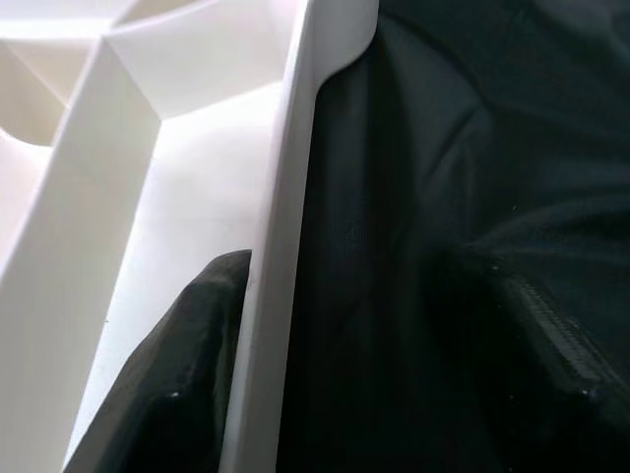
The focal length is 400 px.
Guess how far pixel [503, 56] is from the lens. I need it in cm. 13.8
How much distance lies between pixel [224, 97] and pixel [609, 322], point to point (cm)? 14.7
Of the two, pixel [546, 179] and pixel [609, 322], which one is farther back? pixel [546, 179]
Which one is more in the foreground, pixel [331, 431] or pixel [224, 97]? pixel [331, 431]
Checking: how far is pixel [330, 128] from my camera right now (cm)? 13.6
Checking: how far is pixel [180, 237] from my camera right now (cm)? 14.1
